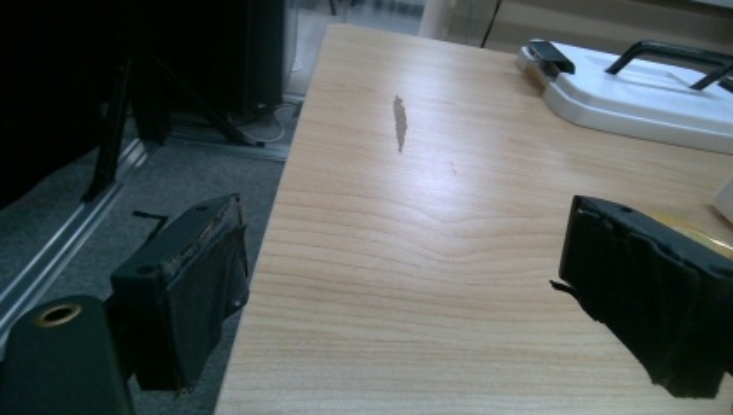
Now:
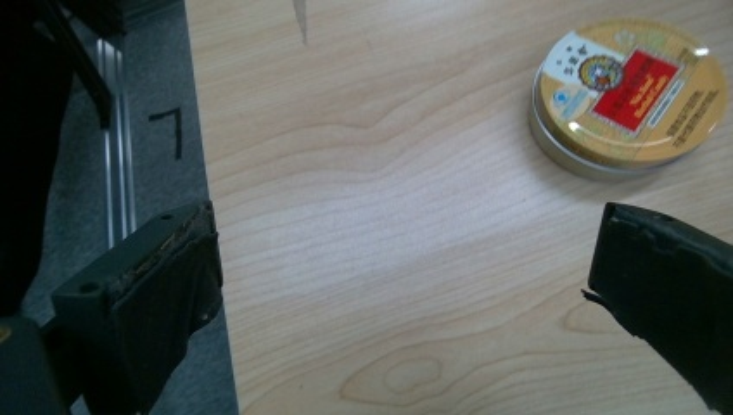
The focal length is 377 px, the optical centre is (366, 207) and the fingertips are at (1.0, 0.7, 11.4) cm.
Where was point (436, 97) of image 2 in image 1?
[510, 225]
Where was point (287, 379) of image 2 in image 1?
out of view
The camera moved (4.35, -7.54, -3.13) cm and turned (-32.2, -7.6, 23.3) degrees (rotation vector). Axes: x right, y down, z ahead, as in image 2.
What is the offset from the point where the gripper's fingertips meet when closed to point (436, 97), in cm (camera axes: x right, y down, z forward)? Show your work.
In image 1: (510, 225)
Lens distortion: small
Without the rotation = (510, 225) rotated by (32.2, 7.6, -23.3) degrees = (551, -102)
Parallax in y = -102 − 97 = -199 px
Pixels from centre = -102 − 207 = -309 px
Depth = (focal length × move down − pixels from centre × move ahead) / parallax = (377 × (-7.54) − (-309) × (-3.13)) / (-199) = (-2842.58 − 967.17) / (-199) = -3809.75 / (-199) = 19.1 cm
Right of the camera = (x − centre x) × depth / focal length = (436 − 366) × 19.1 / 377 = 3.5 cm
Down from the camera = (y − centre y) × depth / focal length = (97 − 207) × 19.1 / 377 = -5.6 cm
Offset = (right, down, depth) − fingertips = (3.5, -5.6, 19.1) − (1.0, 0.7, 11.4) = (2.5, -6.3, 7.7) cm
Between the fingers? no
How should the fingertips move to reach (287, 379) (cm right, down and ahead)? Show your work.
In image 1: out of view, so can't triangulate
Estimated depth ≈ 16.3 cm
Right of the camera = (x − centre x) × depth / focal length = (287 − 366) × 16.3 / 377 = -3.4 cm
Down from the camera = (y − centre y) × depth / focal length = (379 − 207) × 16.3 / 377 = 7.4 cm
Offset = (right, down, depth) − fingertips = (-3.4, 7.4, 16.3) − (1.0, 0.7, 11.4) = (-4.4, 6.7, 4.9) cm
Between the fingers? no
